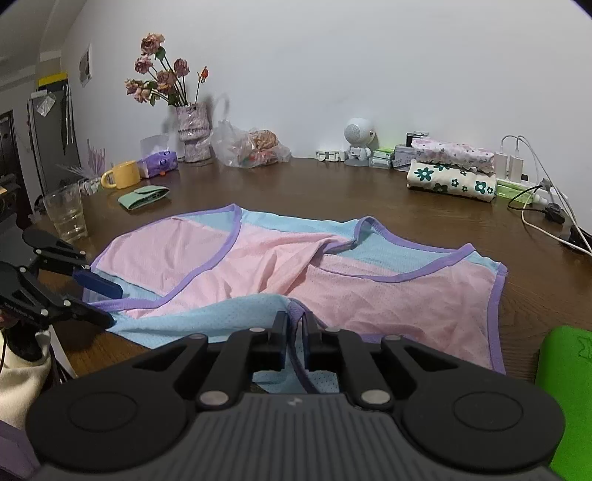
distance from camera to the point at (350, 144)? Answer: 76.7 cm
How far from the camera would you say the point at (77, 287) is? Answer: 28.5 cm
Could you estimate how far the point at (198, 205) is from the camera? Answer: 51.2 cm
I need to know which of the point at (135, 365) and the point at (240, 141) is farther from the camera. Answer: the point at (240, 141)
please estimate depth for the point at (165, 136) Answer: 90.0 cm
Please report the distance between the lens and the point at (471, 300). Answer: 20.9 cm
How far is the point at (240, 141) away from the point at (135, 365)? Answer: 80.2 cm
